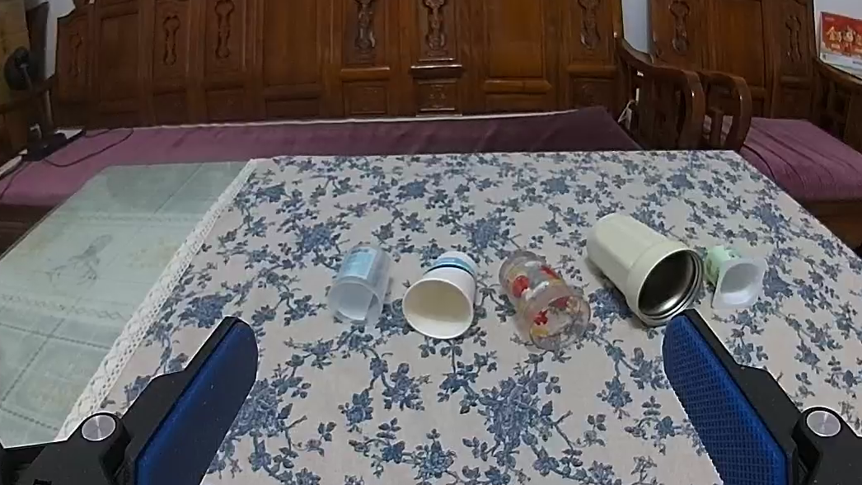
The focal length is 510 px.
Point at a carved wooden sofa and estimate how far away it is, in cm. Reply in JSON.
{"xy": [339, 61], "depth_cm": 155.2}
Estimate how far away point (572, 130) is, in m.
1.405
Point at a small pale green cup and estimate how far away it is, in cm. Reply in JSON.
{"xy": [737, 277], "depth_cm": 52.4}
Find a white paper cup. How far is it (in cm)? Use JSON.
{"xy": [438, 296], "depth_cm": 49.1}
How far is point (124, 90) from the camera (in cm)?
155.6
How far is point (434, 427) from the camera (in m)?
0.395
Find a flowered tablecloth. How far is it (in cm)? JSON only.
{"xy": [463, 440], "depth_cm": 38.0}
